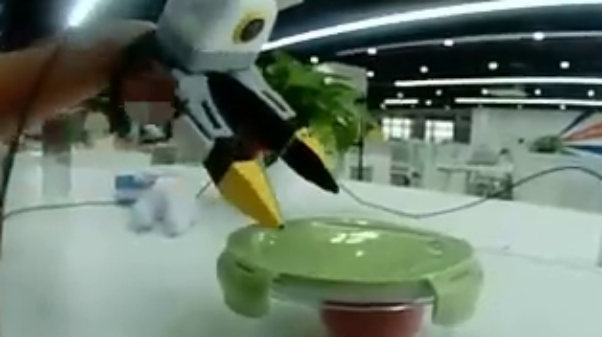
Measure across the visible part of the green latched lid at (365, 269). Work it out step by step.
Physical span ≈ 15.8 cm
Edges: (219, 263), (482, 274)
Span in pixels = √((482 - 219)² + (274 - 263)²) = 263 px
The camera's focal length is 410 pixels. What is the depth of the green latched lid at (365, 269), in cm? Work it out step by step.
Distance = focal length · physical span / span in pixels = 410 · 15.8 / 263 = 24.6 cm
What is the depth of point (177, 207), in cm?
56.8
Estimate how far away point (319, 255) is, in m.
0.250
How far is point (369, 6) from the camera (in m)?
4.437
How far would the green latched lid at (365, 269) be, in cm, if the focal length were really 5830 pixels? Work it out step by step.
Distance = focal length · physical span / span in pixels = 5830 · 15.8 / 263 = 350.2 cm
